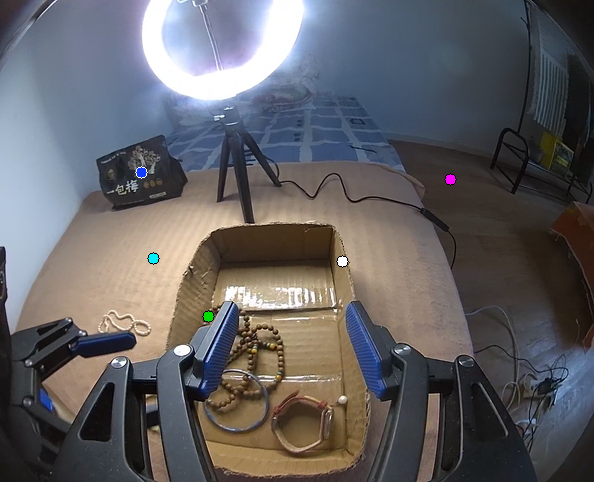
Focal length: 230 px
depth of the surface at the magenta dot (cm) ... 103.3
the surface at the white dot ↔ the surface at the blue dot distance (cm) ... 48.3
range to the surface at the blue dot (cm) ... 42.7
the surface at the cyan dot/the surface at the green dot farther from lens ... surface at the cyan dot
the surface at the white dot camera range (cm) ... 24.0
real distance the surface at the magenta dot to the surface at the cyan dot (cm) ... 139.1
